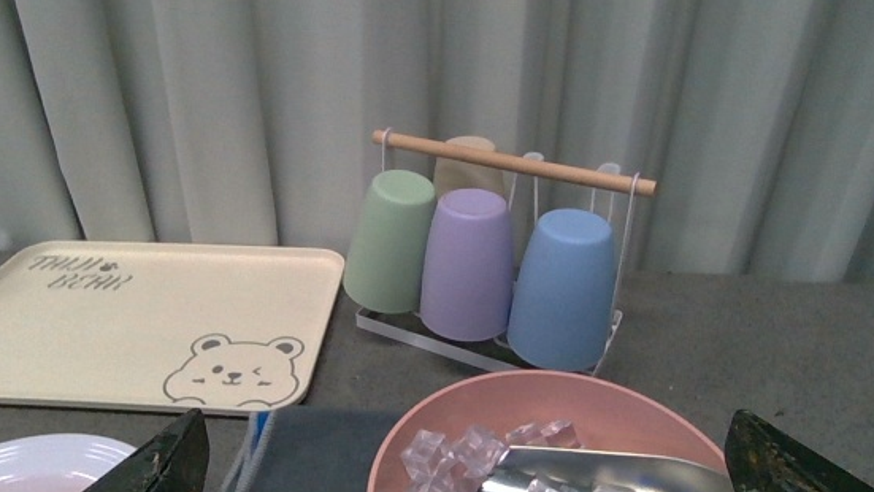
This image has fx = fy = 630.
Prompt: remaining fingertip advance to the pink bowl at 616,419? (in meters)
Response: approx. 0.222 meters

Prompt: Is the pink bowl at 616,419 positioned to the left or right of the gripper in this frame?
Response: right

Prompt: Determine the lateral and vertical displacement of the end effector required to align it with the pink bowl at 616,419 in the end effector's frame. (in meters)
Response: 0.123 meters to the right and 0.199 meters down

